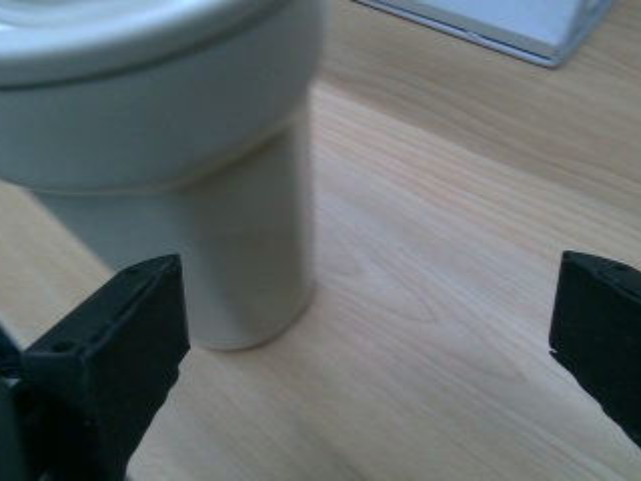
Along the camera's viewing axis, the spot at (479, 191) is 22 centimetres out.
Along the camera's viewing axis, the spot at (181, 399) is 17 centimetres out.
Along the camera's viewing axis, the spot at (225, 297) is 15 centimetres out.
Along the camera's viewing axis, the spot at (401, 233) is 21 centimetres out.
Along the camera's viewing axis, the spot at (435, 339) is 18 centimetres out.
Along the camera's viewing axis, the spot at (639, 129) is 24 centimetres out.
